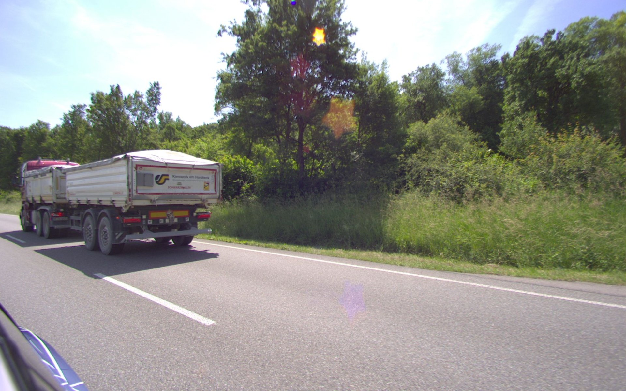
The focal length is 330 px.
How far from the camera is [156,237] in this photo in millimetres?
7409

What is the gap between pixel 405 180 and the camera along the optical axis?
48.6 ft

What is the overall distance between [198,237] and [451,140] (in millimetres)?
11756

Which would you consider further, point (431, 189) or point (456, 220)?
point (431, 189)

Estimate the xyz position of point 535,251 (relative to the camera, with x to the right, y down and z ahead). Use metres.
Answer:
(5.81, 1.42, 8.31)

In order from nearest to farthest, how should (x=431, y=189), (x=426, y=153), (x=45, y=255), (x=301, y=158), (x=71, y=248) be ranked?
1. (x=45, y=255)
2. (x=71, y=248)
3. (x=431, y=189)
4. (x=426, y=153)
5. (x=301, y=158)

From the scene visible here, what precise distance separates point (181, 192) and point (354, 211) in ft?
25.9

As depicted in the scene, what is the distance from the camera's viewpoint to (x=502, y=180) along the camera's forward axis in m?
11.4

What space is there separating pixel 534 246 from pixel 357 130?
13.9 m

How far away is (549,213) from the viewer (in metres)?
8.74

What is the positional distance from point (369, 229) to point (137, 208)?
7.45 metres

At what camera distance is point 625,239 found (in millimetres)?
7601

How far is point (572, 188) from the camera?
34.0 feet

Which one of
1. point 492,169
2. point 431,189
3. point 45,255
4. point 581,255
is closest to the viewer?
point 581,255

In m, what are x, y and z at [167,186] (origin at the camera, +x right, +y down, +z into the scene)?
(-2.75, -0.15, 6.38)

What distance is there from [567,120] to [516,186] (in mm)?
23044

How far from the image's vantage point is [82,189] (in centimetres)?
966

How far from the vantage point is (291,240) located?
13.3 metres

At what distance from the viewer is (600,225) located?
815cm

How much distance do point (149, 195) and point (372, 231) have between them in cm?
748

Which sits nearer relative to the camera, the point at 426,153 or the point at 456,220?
the point at 456,220

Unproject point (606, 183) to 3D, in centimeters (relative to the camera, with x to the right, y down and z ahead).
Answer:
(868, -29, 947)
